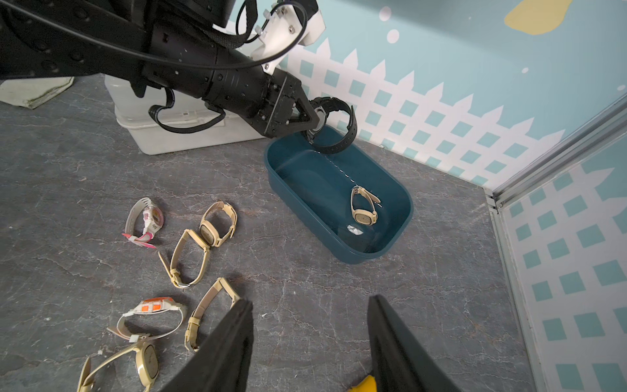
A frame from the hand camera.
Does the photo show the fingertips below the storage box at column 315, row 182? Yes
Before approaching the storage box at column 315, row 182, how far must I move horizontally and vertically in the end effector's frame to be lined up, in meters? Right: 0.009 m; down: 0.090 m
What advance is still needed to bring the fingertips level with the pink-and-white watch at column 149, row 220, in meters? 0.185 m
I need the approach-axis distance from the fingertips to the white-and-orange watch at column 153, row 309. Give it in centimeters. 9.8 cm
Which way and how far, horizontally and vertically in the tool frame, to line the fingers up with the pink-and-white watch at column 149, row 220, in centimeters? Left: 21.9 cm; down: 8.0 cm
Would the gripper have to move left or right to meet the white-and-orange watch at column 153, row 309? Left
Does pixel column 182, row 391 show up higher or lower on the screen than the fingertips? Lower
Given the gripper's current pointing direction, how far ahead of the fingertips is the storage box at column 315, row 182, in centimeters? 32.5 cm
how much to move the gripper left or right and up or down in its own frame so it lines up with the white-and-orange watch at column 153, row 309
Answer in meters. Left: 0.174 m; down: 0.130 m
